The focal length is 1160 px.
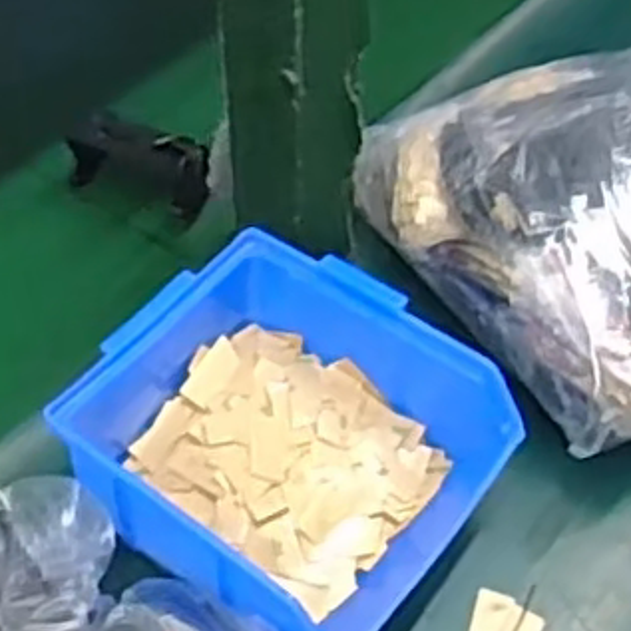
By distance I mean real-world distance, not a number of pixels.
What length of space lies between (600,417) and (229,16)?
21.2cm

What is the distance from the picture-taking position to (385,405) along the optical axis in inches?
18.74

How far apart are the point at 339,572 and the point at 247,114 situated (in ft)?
0.616

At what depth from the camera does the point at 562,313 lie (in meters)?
0.460

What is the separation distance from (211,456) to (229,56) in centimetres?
16.1

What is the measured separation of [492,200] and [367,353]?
8.6cm

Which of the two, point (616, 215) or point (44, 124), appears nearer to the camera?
point (616, 215)

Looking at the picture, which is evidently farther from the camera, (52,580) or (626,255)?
(626,255)

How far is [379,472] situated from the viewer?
45.3 cm

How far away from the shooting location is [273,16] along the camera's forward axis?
0.432 m

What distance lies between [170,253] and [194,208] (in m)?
0.028

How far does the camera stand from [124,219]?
0.581 meters

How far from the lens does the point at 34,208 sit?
57.6 centimetres

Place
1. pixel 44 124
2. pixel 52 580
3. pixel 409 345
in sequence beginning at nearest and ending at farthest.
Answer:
pixel 52 580, pixel 409 345, pixel 44 124

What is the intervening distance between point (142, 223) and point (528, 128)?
7.78 inches

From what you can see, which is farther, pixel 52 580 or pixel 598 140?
pixel 598 140

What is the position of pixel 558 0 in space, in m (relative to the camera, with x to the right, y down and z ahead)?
(0.138, -0.180, 0.659)

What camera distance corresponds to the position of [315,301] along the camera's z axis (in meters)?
0.471

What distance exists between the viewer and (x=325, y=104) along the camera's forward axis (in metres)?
0.473

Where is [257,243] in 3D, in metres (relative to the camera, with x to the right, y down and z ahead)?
(-0.024, -0.029, 0.469)

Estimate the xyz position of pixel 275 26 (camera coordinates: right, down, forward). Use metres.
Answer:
(-0.015, -0.110, 0.435)

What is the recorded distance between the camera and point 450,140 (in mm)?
527

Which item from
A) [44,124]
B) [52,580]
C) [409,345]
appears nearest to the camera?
[52,580]
